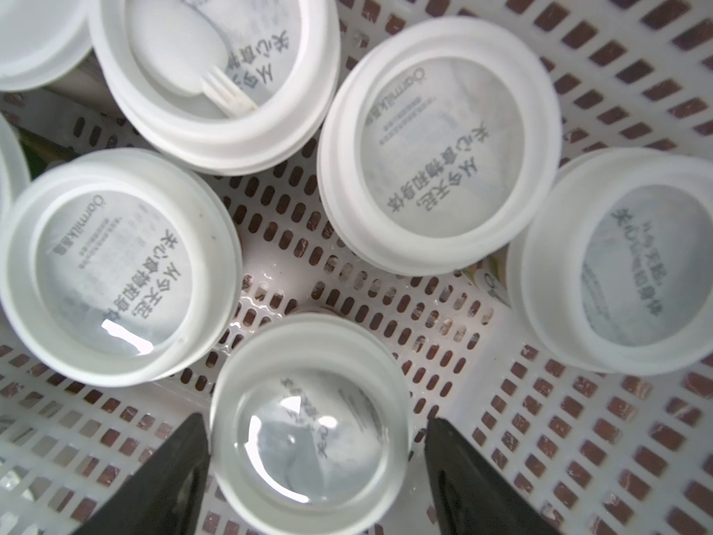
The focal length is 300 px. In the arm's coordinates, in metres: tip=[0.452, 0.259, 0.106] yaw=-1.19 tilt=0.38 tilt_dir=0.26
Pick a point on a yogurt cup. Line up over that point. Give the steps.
Yogurt cup: pixel (119, 262)
Spot straight below the gripper: (317, 431)
Gap right in the image: about -0.066 m
Gap up in the image: about 0.049 m
Image right, in the arm's axes = (cos(yaw), sin(yaw)) = (cos(-1.19), sin(-1.19)) = (0.372, -0.928)
Image up, in the arm's axes = (-sin(yaw), cos(yaw)) = (0.928, 0.372)
Move = gap right * image right + gap up * image up = -0.066 * (0.372, -0.928) + 0.049 * (0.928, 0.372) = (0.021, 0.079) m
Goal = tip + move = (0.452, 0.259) + (0.021, 0.079) = (0.473, 0.338) m
Length of the move = sqrt(0.021^2 + 0.079^2) = 0.082 m
Already lined up (within 0.02 m)? 0.082 >= 0.02, so no
